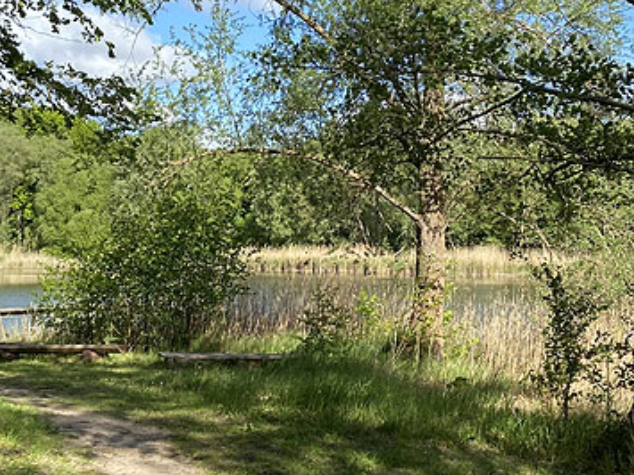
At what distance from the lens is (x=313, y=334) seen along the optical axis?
12.3m

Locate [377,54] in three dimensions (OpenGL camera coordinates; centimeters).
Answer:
(50, 150, -656)

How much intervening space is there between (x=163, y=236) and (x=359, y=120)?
7.69 metres

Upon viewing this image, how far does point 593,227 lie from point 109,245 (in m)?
8.22

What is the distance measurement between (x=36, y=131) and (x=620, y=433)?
19.7ft

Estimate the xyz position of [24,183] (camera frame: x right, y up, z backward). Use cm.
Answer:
(-2037, 392, -5791)

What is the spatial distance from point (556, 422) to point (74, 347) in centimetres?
855

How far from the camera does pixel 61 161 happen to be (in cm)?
5338

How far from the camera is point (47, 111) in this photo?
7.74m

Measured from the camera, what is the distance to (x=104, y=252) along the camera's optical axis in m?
14.4

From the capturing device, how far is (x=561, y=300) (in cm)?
749

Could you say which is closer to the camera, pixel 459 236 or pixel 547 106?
pixel 547 106

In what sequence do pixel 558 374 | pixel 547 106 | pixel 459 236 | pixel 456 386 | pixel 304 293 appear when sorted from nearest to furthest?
pixel 547 106
pixel 558 374
pixel 456 386
pixel 459 236
pixel 304 293

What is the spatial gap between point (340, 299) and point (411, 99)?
24.0ft

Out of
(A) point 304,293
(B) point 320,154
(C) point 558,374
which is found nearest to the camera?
(C) point 558,374

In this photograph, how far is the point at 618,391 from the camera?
8.97 meters

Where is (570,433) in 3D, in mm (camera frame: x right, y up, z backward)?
(2235, -1701, -7322)

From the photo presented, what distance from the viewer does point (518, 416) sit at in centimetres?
801

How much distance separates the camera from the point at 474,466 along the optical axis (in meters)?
6.74

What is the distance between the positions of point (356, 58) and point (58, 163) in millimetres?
52329

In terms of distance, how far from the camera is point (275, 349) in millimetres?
12987

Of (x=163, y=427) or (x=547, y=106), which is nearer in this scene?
(x=547, y=106)
